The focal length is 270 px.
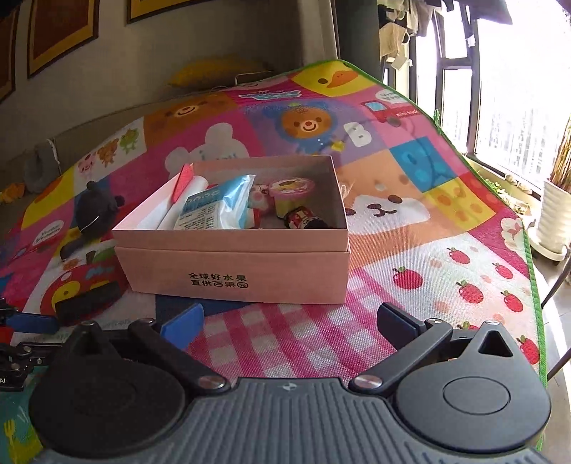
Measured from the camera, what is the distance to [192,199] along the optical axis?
257mm

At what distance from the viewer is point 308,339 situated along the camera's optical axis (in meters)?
0.18

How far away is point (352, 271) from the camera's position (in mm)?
240

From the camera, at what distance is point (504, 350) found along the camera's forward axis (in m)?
0.06

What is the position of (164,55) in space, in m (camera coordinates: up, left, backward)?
(0.922, 0.625, -0.973)

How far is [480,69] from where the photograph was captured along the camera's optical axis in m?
1.58

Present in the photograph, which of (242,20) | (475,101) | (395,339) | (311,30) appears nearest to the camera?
(395,339)

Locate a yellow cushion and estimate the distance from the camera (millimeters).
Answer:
[213,72], 867 millimeters

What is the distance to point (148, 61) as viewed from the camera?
97.3 cm

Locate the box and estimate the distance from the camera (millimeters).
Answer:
[232,266], 193 millimeters

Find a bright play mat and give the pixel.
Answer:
(410,250)

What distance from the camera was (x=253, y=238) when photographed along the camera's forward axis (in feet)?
0.59

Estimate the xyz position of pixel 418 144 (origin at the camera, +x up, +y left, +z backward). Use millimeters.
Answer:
(173, -230, -417)

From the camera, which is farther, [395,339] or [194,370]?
[395,339]

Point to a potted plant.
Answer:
(556, 213)

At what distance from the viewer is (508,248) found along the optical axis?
10.86 inches

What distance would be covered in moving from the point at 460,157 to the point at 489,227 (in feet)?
0.55

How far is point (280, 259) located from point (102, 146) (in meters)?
0.53

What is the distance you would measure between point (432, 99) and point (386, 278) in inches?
129.80

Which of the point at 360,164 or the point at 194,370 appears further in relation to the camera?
the point at 360,164

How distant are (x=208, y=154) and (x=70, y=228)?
0.969 ft
